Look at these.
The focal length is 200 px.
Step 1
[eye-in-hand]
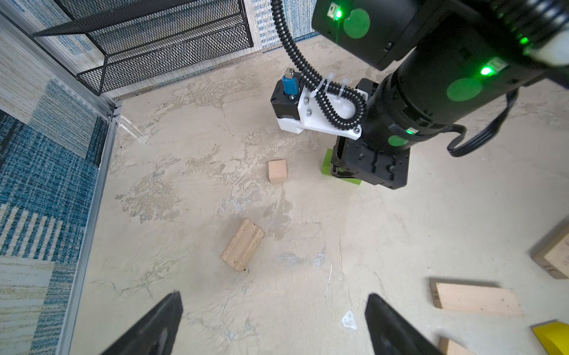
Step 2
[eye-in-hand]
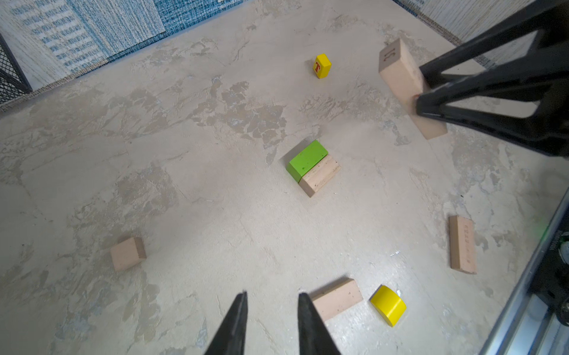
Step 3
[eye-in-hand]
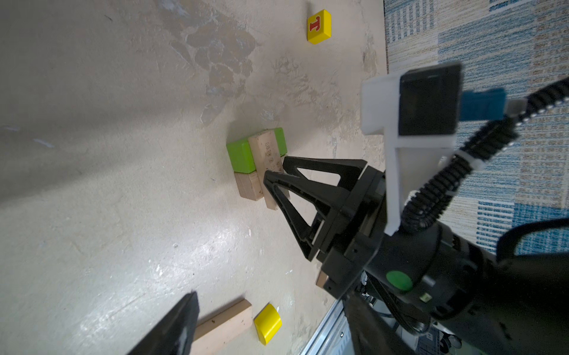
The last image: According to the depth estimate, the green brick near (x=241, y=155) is 0.199 m from the camera.
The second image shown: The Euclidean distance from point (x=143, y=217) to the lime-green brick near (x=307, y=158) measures 0.255 m.
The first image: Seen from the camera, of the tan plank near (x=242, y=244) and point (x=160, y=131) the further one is point (x=160, y=131).
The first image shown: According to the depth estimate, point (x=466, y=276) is 0.237 m from the camera.
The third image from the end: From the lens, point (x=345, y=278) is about 0.256 m away.
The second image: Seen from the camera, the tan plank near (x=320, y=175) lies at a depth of 0.300 m.
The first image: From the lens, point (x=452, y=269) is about 0.242 m away.
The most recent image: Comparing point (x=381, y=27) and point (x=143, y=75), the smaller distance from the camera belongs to point (x=143, y=75).
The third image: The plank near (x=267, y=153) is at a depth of 0.196 m.
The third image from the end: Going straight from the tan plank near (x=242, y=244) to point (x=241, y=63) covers 0.415 m.
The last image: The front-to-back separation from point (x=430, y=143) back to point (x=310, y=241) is 0.063 m.
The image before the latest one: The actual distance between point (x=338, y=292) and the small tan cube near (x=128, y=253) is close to 0.275 m.
